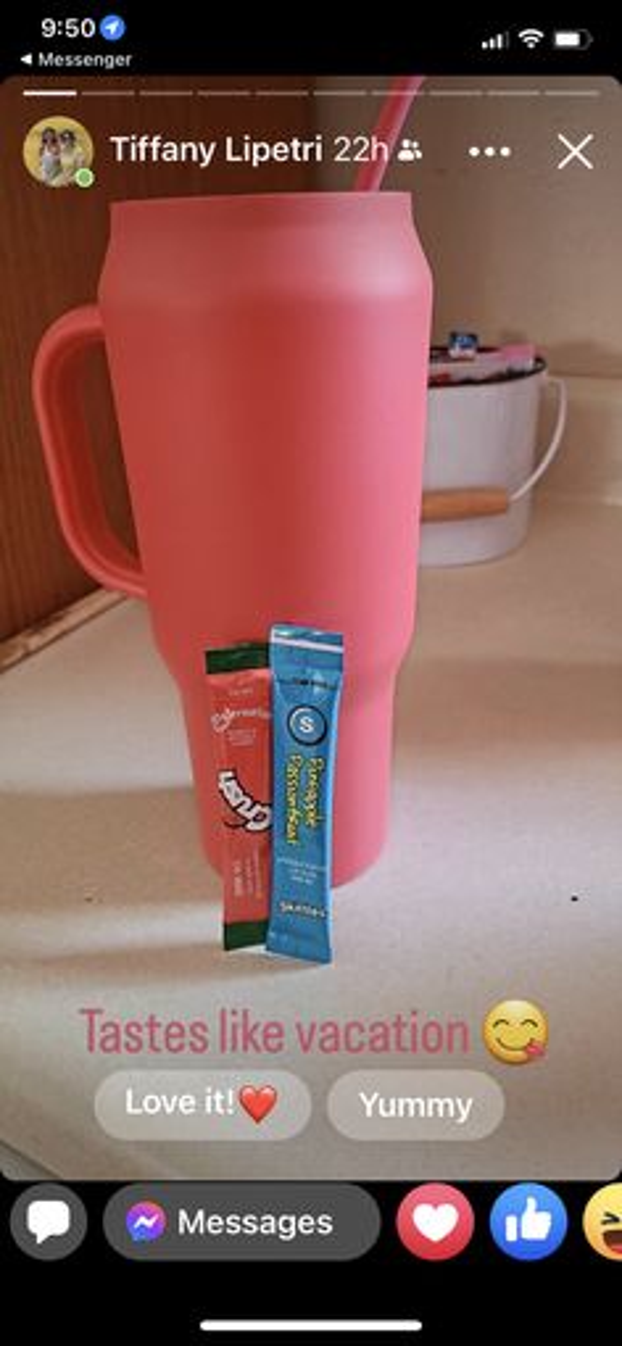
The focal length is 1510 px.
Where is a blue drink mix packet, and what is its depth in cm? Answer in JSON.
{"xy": [304, 788], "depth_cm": 57.1}
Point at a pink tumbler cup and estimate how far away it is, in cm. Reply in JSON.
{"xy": [262, 446], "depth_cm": 53.2}
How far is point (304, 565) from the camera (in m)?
0.554
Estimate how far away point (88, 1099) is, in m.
0.523
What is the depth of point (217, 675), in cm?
56.4
